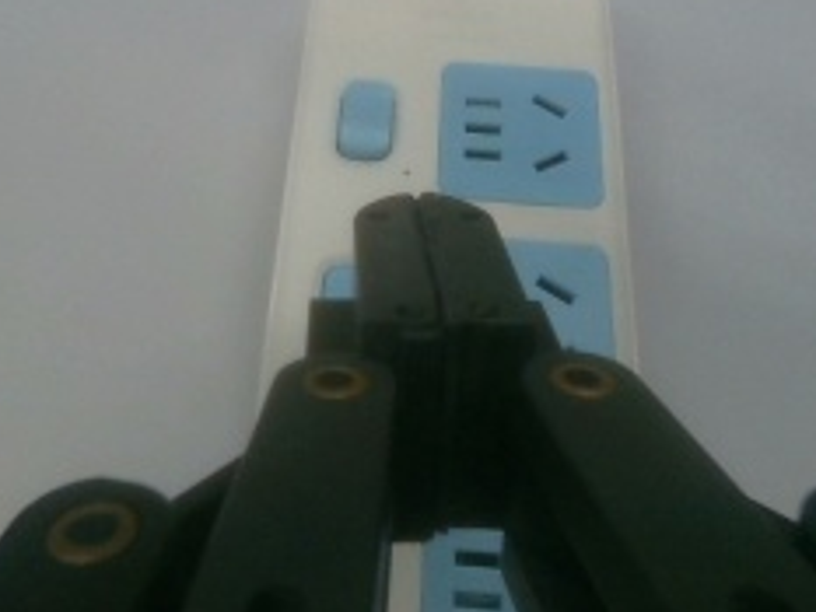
How far should the jaws open to grab the blue switch seen at (362,117)?
Answer:
1.2 centimetres
how far apart the white power strip seen at (457,155) and the blue switch seen at (362,117)
Answer:
2.2 centimetres
